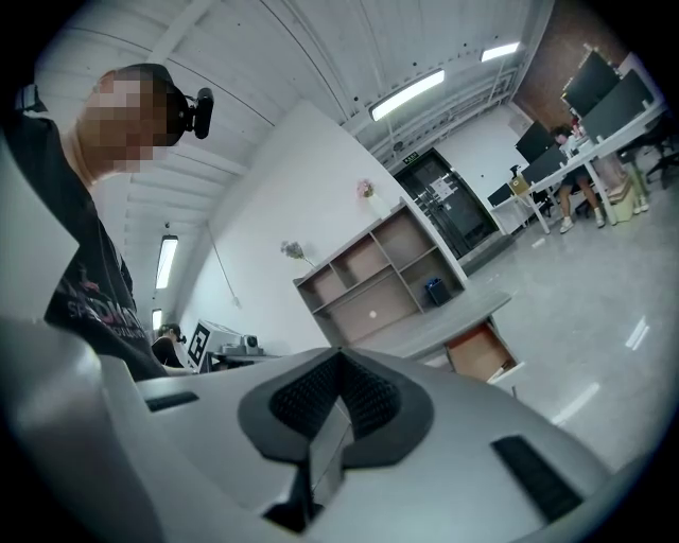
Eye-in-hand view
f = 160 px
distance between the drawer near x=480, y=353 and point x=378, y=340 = 0.5 m
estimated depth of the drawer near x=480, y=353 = 0.4 m
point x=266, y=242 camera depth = 1.3 m
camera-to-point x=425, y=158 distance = 2.8 m
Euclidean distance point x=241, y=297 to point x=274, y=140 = 1.6 m
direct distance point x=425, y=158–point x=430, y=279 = 3.4 m
